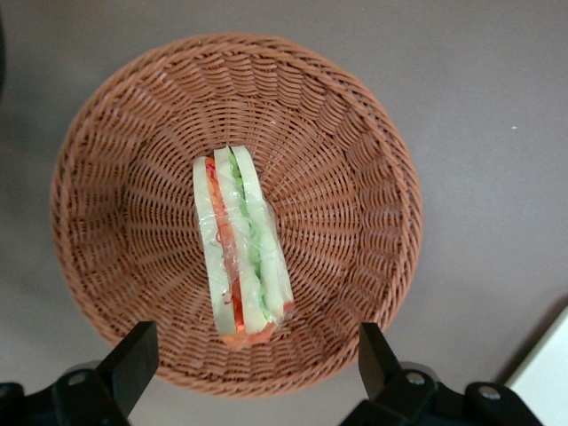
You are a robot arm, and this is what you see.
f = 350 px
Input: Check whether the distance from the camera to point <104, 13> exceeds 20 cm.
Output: yep
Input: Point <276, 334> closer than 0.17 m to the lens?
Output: nope
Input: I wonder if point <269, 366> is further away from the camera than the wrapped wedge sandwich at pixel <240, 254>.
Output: yep
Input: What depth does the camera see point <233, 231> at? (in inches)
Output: approx. 9.4 in
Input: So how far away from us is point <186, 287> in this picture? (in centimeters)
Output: approx. 32.1 cm
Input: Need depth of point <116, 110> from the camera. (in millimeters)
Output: approx. 262 mm
